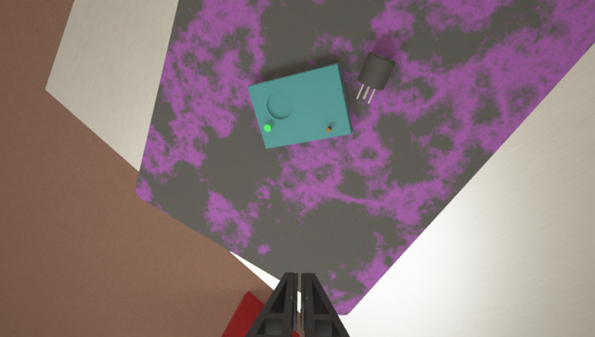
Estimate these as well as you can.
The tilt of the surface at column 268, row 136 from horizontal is 0°.
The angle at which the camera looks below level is 62°.
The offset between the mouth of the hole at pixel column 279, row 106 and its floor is 0.3 centimetres.
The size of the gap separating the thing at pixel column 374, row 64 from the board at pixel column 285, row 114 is 1.3 centimetres.
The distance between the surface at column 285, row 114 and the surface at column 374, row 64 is 11.4 centimetres.
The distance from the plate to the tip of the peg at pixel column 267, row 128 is 0.7 centimetres.
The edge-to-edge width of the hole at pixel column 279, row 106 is 3.1 centimetres.
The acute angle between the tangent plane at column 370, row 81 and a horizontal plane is 2°.
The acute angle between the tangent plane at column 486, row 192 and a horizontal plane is 0°.
